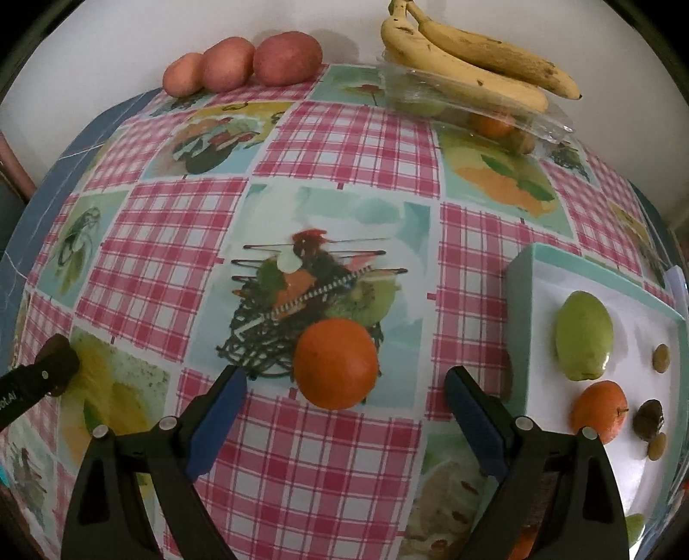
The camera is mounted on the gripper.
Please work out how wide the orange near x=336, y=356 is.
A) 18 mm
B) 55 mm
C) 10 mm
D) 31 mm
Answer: D
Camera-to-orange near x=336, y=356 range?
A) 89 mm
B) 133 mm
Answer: A
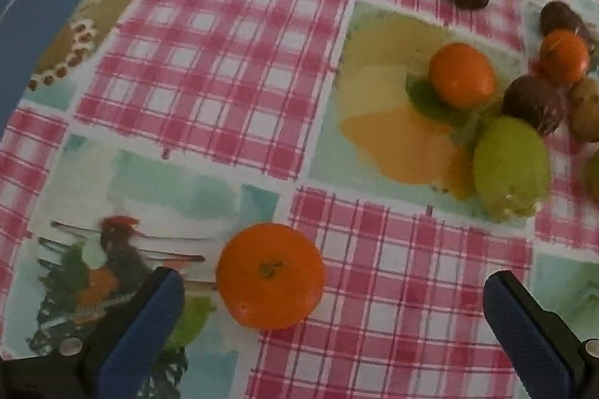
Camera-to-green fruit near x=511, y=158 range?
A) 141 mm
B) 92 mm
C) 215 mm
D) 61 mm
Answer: A
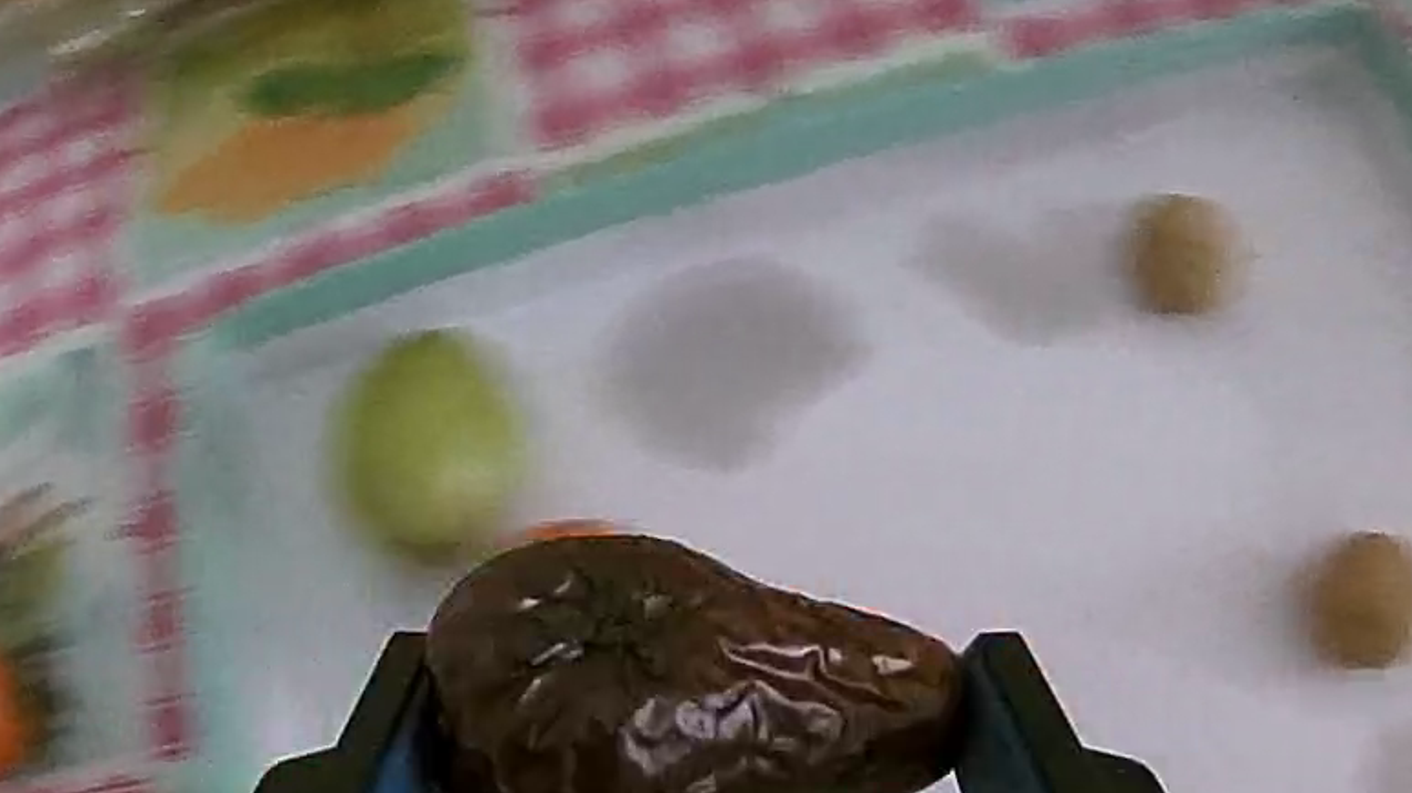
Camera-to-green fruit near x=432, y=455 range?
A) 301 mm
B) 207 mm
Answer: B
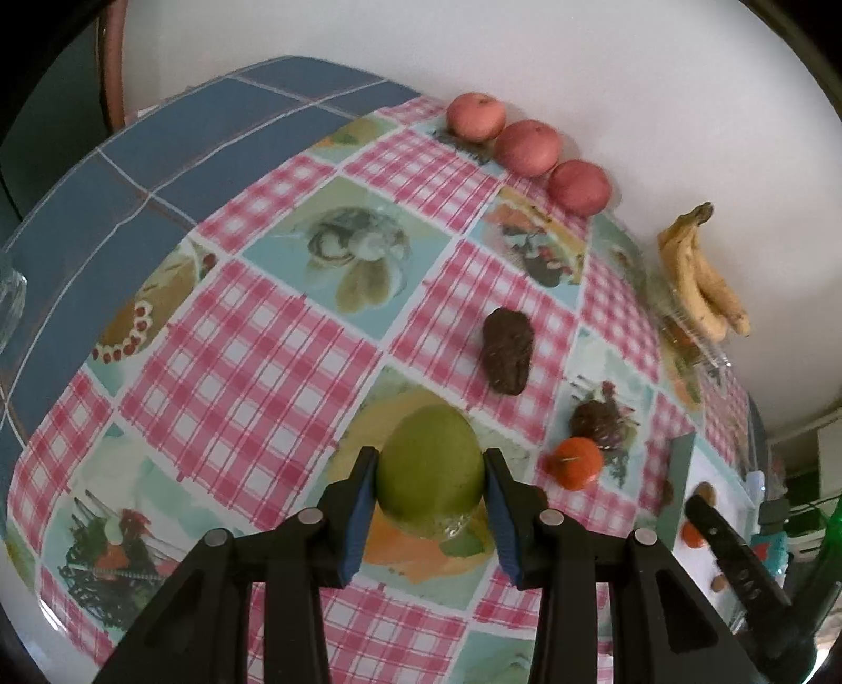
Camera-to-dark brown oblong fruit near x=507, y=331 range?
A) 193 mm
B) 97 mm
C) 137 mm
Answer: A
